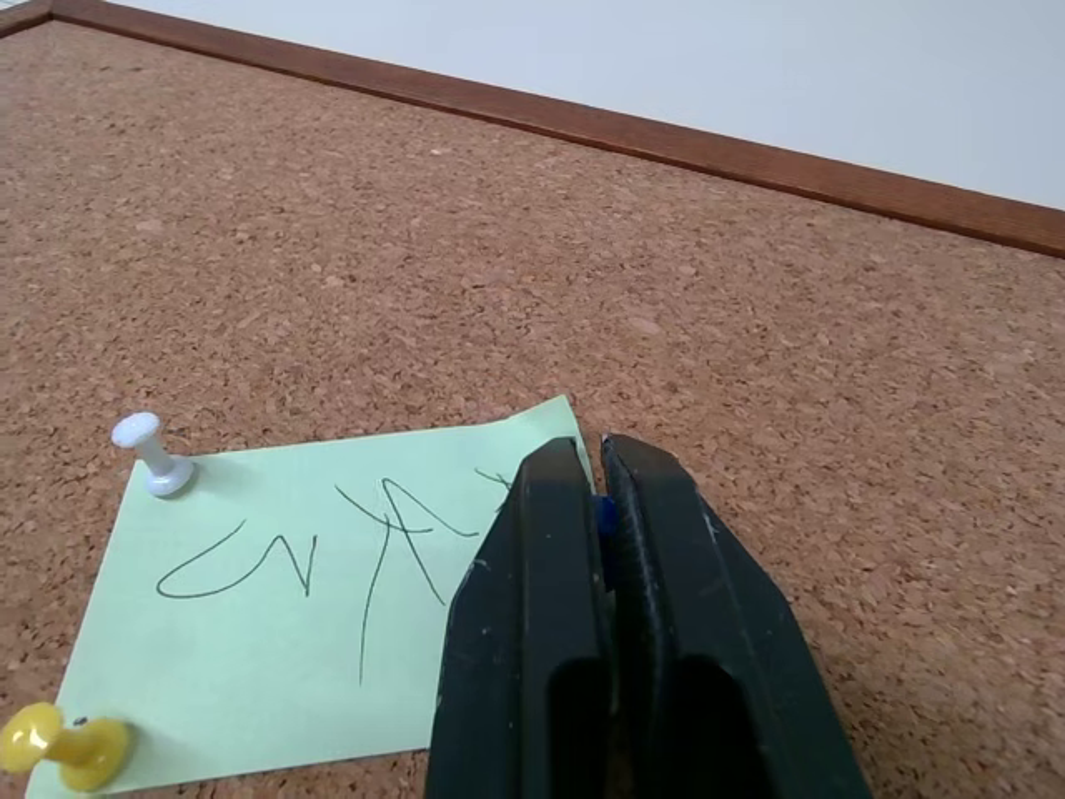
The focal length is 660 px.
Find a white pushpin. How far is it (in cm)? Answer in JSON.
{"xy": [155, 458], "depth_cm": 10.1}
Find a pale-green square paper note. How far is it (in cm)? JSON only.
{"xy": [318, 625], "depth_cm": 9.2}
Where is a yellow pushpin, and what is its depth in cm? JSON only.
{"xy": [65, 743], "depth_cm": 7.2}
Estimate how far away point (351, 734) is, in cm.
8.2
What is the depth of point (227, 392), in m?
0.12
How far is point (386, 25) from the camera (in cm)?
25.2
